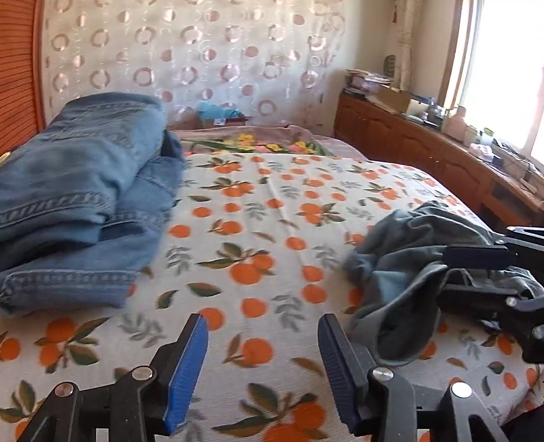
So how far away from us is the spot at (x=358, y=201) in this picture?
Answer:
The depth is 371 mm.
So how far away from us is the spot at (x=472, y=384) in this picture?
Answer:
The depth is 154 mm.
So how far away from us is the spot at (x=283, y=198) in this picture?
Answer:
The depth is 344 mm.
So how far away from us is the spot at (x=366, y=111) in this picture?
Answer:
The depth is 1933 mm.
